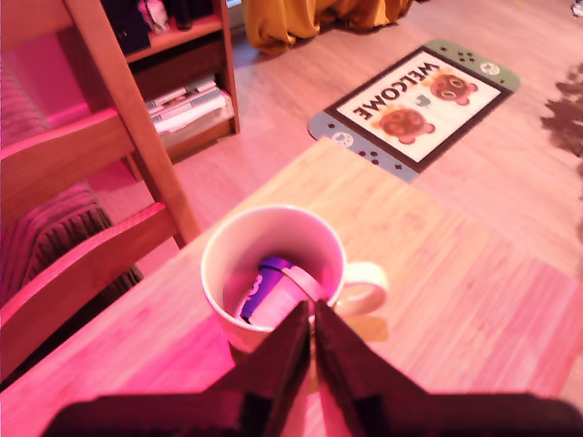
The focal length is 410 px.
> Find the real distance, not the image one, between the spot at pixel column 304, row 103 and the spot at pixel column 332, row 17.
2 ft
> How far off is the spot at pixel column 332, row 17 from whoever took this picture?
6 ft
> What is the direct line distance between the spot at pixel column 3, row 125 and the spot at pixel column 383, row 292?
2 ft
> Depth to the spot at pixel column 412, row 56, please.
6 ft
> What is the Euclidean distance between the spot at pixel column 473, row 76 and the spot at pixel column 465, row 346?
5 ft
> Need to know the nearer one: the spot at pixel column 465, row 346 or the spot at pixel column 304, row 103.
the spot at pixel column 465, row 346
